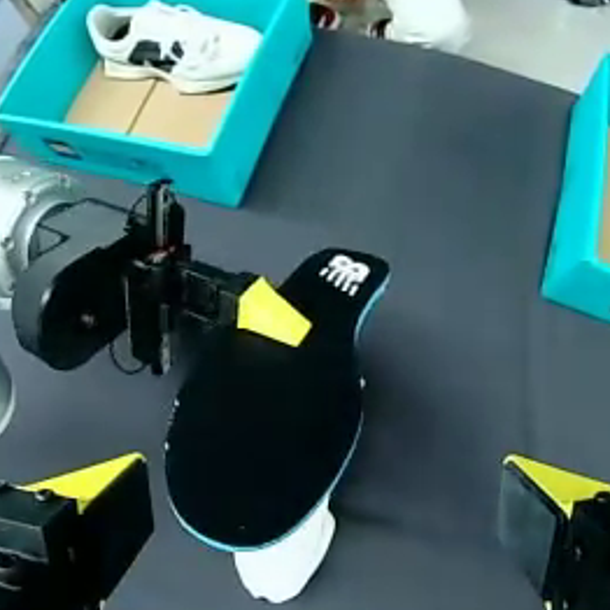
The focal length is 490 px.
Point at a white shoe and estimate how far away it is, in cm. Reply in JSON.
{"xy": [180, 45], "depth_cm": 60.7}
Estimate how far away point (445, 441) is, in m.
0.532
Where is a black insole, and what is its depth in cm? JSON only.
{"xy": [261, 434], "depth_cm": 20.8}
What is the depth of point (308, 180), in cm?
62.3
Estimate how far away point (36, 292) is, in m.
0.225
